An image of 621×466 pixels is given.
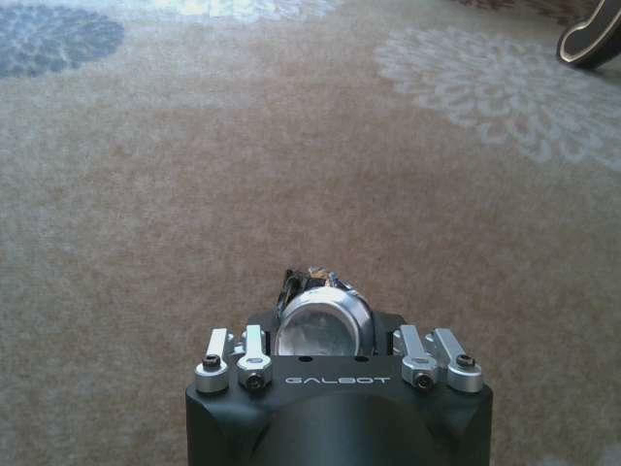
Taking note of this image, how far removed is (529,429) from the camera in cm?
21.6

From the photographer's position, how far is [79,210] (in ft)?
0.977

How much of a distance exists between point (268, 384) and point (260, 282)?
0.151 meters

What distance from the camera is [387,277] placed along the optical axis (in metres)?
0.284

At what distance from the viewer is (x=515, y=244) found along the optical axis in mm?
323

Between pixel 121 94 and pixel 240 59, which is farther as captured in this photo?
pixel 240 59

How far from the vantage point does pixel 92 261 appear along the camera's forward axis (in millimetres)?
266

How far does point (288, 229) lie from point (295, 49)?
14.81 inches

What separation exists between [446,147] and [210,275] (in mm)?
299

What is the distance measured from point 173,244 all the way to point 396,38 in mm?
559

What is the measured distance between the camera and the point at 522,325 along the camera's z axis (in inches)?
10.45

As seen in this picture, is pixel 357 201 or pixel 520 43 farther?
pixel 520 43

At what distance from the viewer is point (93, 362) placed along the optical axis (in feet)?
0.711

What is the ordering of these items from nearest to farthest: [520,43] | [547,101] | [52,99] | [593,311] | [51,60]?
1. [593,311]
2. [52,99]
3. [51,60]
4. [547,101]
5. [520,43]

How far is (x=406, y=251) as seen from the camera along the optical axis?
30.4 centimetres

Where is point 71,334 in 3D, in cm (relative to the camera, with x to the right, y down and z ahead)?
(-14.2, 6.0, 22.7)

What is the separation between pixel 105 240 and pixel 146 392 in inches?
4.96

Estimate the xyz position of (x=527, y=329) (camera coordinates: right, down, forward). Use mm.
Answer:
(156, 66, 264)

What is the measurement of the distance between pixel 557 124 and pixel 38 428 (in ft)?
1.969

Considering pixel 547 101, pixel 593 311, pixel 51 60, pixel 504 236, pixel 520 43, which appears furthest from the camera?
pixel 520 43

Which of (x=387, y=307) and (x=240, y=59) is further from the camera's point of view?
(x=240, y=59)

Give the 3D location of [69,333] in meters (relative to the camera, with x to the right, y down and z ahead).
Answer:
(-0.143, 0.059, 0.227)

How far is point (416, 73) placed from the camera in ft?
1.809
